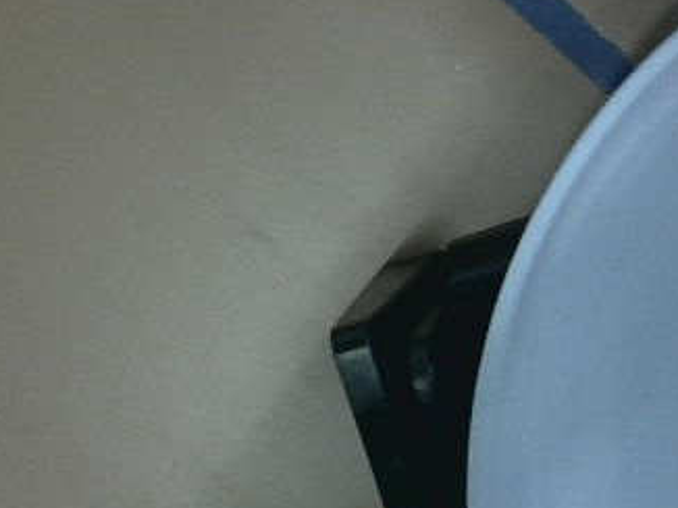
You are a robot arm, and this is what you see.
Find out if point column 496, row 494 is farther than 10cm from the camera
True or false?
True
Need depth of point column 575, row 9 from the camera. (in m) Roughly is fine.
Estimated at 0.23m.
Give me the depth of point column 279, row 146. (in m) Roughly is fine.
I'd say 0.25m.
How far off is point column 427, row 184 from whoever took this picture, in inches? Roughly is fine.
Close to 10in.
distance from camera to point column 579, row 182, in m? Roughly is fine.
Roughly 0.17m.
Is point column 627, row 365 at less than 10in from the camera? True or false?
True
